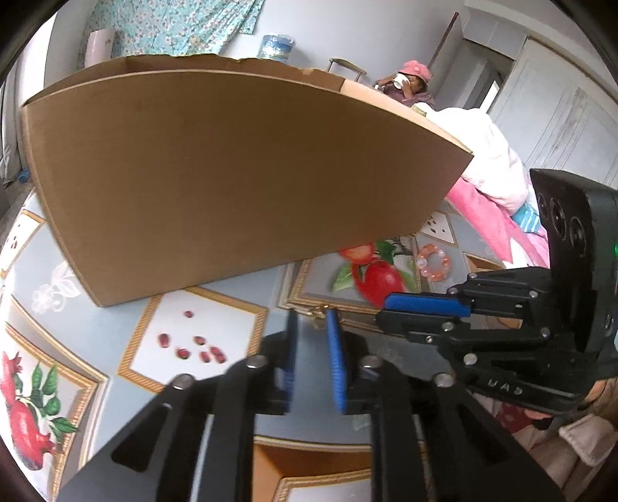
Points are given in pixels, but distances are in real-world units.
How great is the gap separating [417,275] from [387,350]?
8.7 cm

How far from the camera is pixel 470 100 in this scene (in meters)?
2.11

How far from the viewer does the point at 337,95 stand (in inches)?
2.75

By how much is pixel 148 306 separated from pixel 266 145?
101 mm

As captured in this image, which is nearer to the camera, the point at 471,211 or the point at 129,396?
the point at 129,396

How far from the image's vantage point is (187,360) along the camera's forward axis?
0.318ft

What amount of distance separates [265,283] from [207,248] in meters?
0.05

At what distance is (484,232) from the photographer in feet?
1.00

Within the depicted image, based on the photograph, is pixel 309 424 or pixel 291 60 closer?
pixel 309 424

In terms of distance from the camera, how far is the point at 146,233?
7.8 cm

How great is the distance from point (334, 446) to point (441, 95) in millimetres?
3359

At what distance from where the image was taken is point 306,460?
82 millimetres

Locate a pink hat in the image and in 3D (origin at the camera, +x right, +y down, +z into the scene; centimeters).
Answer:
[416,69], at (67.9, -121.4, 102.7)

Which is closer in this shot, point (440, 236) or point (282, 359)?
point (282, 359)

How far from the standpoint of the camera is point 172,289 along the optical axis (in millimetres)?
113

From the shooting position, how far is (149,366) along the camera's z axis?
0.09 m

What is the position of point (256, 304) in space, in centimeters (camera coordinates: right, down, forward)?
(-3.0, 2.5, 13.0)

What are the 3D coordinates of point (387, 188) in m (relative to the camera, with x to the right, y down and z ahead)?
(0.049, -0.045, 0.138)
